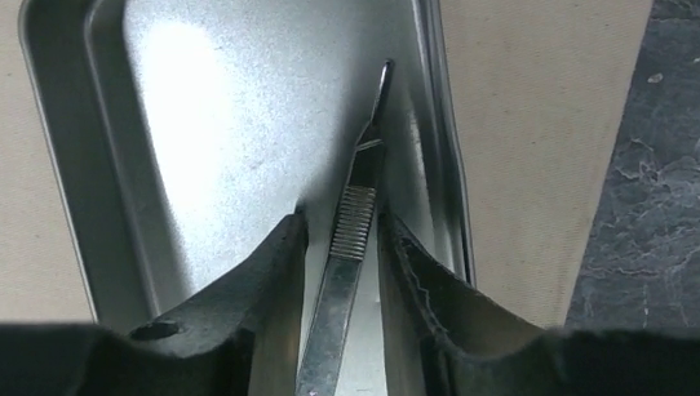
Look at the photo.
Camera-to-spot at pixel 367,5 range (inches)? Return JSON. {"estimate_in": 5.4}
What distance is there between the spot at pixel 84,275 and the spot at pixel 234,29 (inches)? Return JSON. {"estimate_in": 3.0}
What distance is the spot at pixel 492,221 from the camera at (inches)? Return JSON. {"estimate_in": 6.0}
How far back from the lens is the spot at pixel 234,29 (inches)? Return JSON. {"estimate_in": 5.5}
